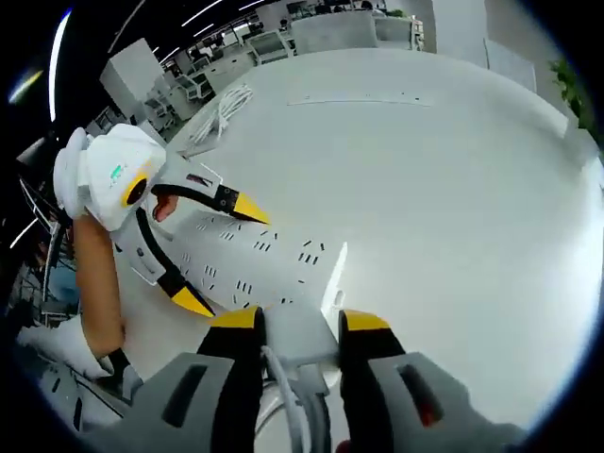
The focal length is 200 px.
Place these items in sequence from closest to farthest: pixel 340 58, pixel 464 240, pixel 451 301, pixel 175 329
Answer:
1. pixel 451 301
2. pixel 464 240
3. pixel 175 329
4. pixel 340 58

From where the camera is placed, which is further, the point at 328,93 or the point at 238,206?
the point at 328,93

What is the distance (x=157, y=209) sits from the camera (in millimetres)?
175

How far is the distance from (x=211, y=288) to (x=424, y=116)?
385 mm

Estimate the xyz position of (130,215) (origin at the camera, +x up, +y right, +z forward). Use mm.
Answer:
(7, -147, 124)

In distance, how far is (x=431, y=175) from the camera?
0.194 m

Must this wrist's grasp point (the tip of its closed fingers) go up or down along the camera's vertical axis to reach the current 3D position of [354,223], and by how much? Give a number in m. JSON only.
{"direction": "up", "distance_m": 0.056}

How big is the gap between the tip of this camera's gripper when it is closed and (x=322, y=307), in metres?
0.008

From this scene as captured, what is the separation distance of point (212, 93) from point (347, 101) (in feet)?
10.385

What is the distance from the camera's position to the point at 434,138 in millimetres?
220

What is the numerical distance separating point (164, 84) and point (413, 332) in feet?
13.991

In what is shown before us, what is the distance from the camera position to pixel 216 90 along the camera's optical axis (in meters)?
2.252

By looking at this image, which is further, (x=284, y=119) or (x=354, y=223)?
(x=284, y=119)

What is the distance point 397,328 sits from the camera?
0.134m

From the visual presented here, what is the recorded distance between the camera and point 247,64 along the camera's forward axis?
1872mm

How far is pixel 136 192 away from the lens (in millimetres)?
97

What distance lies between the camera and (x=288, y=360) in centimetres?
7.1

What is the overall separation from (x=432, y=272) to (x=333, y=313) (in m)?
0.096

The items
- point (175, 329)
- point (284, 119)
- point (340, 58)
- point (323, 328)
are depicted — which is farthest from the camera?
point (340, 58)

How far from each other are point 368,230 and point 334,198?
54 mm

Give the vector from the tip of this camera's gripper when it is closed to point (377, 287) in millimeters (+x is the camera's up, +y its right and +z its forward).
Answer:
(1, 55, 29)

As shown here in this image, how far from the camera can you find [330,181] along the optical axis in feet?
0.749

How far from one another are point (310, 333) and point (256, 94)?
0.589 metres

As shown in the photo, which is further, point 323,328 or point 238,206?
point 238,206

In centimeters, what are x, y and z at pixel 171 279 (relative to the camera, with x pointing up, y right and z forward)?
(-5.2, -12.0, 15.0)

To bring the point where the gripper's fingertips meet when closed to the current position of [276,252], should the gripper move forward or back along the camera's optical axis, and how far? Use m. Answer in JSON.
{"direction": "forward", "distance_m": 0.038}

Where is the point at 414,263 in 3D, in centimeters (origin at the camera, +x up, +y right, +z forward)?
(-3.6, 10.2, 15.6)
